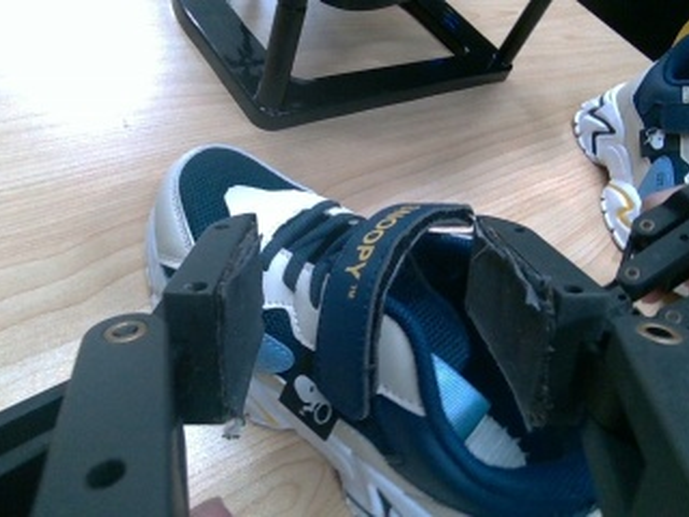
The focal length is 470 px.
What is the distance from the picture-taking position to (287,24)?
24.6 centimetres

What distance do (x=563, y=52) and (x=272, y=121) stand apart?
1.260 feet

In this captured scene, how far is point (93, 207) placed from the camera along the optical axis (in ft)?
0.735

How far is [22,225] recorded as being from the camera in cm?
20.7

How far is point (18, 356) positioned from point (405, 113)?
28.6 cm

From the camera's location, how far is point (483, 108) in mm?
390

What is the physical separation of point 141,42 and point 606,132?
36.1 centimetres

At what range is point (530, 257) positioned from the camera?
0.295 feet

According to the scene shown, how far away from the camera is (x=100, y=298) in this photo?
0.200m

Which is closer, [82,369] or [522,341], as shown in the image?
[82,369]

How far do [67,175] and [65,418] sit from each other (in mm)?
212

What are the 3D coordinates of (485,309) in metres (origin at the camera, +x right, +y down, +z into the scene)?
(0.032, 0.011, 0.106)

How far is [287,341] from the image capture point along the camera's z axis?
163mm

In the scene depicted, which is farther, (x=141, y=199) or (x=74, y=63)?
(x=74, y=63)

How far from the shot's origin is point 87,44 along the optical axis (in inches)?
11.24

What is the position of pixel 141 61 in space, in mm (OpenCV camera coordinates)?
(-130, -126, 292)

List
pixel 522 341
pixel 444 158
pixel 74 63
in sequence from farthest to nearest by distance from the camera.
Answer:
pixel 444 158
pixel 74 63
pixel 522 341
